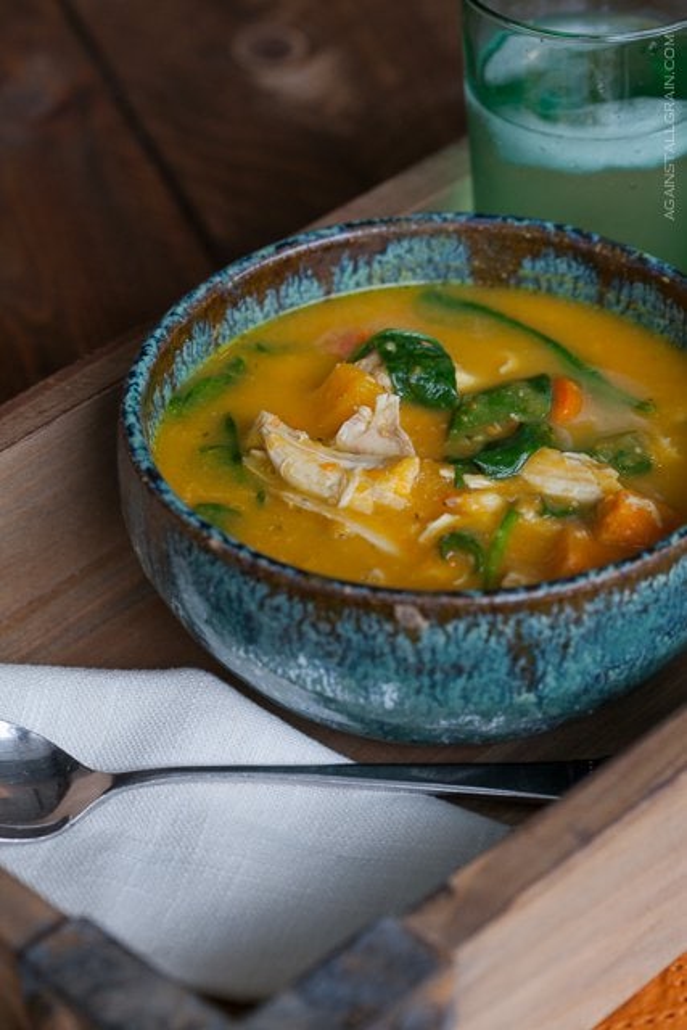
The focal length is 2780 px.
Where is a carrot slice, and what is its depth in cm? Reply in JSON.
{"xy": [629, 520], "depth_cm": 64.8}
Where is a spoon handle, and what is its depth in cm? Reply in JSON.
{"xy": [398, 778], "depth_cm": 63.6}
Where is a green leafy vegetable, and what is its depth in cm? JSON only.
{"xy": [552, 345], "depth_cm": 72.2}
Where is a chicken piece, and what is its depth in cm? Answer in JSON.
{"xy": [335, 469], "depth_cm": 66.1}
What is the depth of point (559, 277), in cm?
73.4
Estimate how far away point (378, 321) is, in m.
0.735
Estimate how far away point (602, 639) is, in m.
0.619
